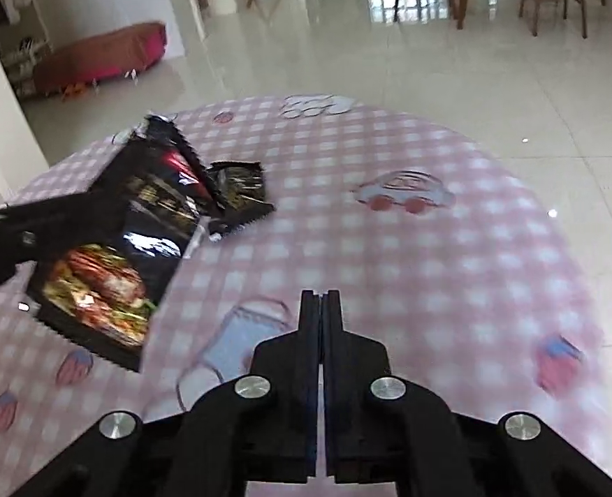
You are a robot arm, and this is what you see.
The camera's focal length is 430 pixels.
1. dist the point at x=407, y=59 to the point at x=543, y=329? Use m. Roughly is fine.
2.26 m
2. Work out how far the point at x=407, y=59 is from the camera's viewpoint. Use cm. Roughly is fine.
214 cm
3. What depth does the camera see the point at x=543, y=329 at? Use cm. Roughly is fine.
20 cm
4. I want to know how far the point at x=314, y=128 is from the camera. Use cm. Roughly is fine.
38 cm
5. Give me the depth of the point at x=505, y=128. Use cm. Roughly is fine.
153 cm
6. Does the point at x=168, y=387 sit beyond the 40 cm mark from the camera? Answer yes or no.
no
